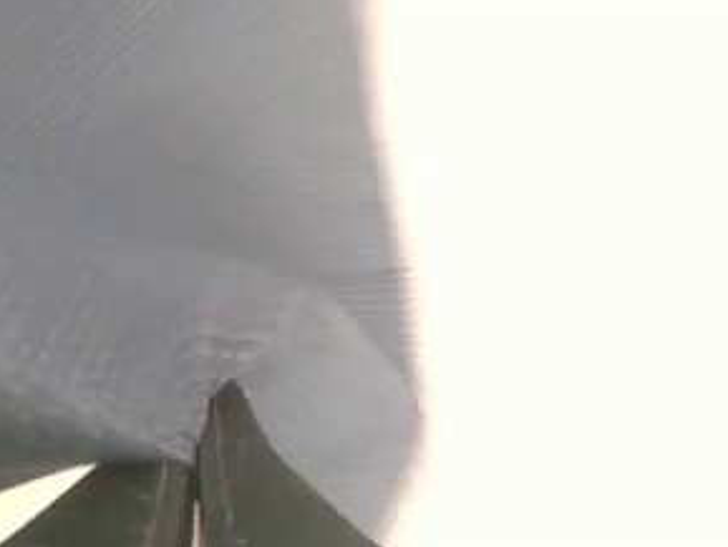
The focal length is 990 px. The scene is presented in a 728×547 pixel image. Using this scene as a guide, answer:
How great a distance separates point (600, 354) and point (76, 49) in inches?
6.57

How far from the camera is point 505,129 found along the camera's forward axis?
27.3cm

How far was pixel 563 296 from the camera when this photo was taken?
11.20 inches

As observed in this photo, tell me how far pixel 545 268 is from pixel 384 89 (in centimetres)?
6.7

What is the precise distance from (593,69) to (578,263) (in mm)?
52

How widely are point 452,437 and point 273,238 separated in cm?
8.0

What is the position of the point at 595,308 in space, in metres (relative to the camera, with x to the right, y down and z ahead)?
(0.063, 0.010, 0.288)

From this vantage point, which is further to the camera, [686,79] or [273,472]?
[686,79]

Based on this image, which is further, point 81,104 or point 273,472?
point 81,104

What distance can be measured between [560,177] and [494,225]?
0.071 ft

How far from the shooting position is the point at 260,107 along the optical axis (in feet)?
0.81

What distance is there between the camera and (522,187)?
10.90 inches

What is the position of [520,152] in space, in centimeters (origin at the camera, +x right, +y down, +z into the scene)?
(4.1, -3.2, 27.5)

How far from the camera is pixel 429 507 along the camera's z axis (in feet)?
0.94

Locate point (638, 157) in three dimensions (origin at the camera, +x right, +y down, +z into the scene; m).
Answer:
(0.073, -0.031, 0.282)

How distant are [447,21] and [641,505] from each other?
0.490 feet

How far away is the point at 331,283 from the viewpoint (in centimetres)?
26.2

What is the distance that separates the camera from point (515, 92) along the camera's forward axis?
272 millimetres

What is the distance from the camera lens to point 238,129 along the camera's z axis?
9.52 inches

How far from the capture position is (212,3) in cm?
23.7
